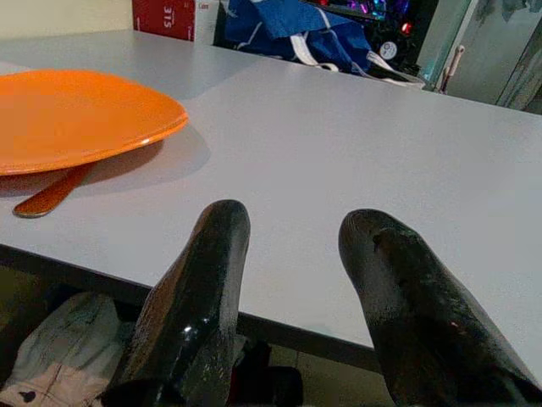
> Estimate how far from the lens the spot at (104, 217) is.
A. 12.8 in
B. 8.0 in
C. 3.2 in
D. 5.1 in
B. 8.0 in
> Estimate how far from the lens the spot at (303, 224) is.
A. 9.0 in
B. 15.1 in
C. 25.4 in
A. 9.0 in
> Estimate how far from the lens the spot at (376, 17) is.
A. 41.2 in
B. 28.0 in
A. 41.2 in
> Estimate how far from the lens the spot at (261, 285) is.
A. 12.0 in
B. 7.0 in
B. 7.0 in
> Estimate how far from the lens the spot at (185, 197) is.
A. 19.2 in
B. 9.3 in
B. 9.3 in
> Estimate how far from the lens the spot at (522, 278) is.
A. 38.2 in
B. 80.4 in
C. 8.6 in
D. 18.1 in
C. 8.6 in
> Distance of the spot at (307, 159) from the lens?
A. 27.0 in
B. 2.7 in
C. 12.6 in
D. 5.8 in
C. 12.6 in
> How far is the spot at (307, 159) from the spot at (185, 197)?
A. 5.1 in
B. 2.6 in
A. 5.1 in
